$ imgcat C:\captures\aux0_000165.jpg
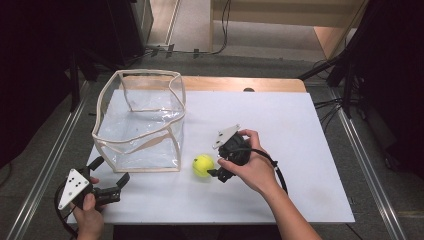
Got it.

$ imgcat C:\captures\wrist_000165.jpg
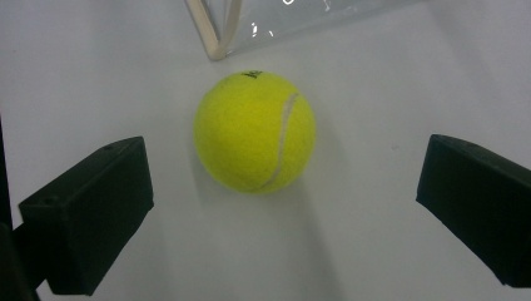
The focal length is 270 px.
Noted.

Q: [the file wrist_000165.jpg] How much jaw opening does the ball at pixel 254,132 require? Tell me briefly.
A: Looks like 6.2 cm.
